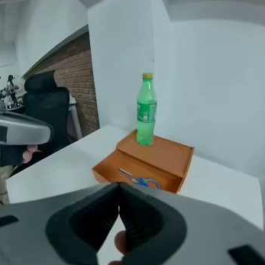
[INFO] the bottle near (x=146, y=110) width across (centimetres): 5.7
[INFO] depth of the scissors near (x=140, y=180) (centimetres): 33.4
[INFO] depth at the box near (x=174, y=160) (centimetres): 32.5
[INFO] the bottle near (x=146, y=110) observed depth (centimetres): 32.9
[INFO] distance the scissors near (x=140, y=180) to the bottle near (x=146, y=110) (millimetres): 215
